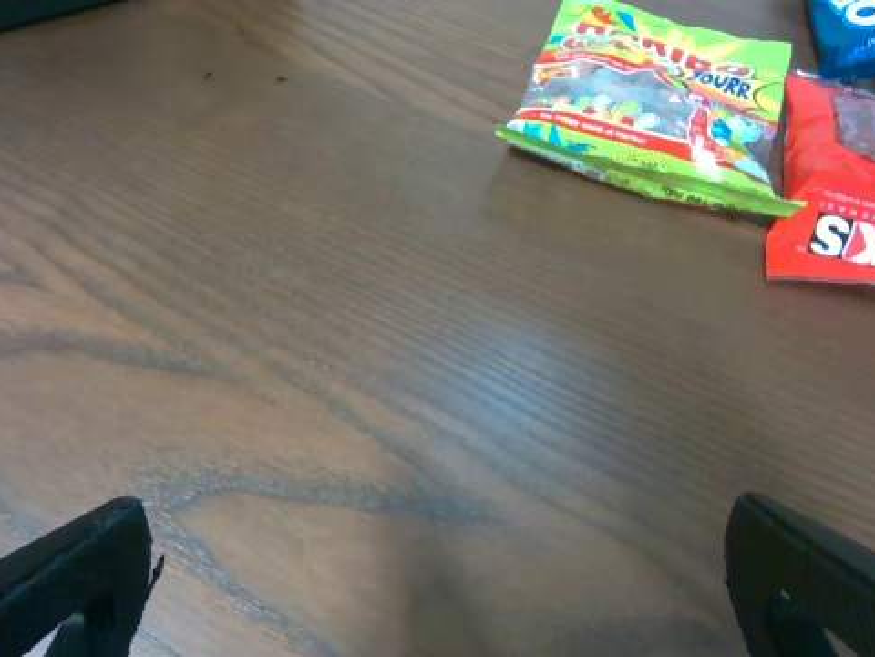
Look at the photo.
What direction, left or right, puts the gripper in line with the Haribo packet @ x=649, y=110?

Right!

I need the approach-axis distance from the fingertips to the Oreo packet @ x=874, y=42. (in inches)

Roughly 12.5 inches.

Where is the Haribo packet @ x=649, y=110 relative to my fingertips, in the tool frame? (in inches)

Right by 4.3 inches / up by 1.9 inches / forward by 9.4 inches.

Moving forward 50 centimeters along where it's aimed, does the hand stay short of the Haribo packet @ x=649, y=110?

Nope.

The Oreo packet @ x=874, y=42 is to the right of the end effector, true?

Yep.

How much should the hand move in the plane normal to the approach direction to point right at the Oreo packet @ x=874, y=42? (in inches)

Right by 10.4 inches / up by 3.1 inches.

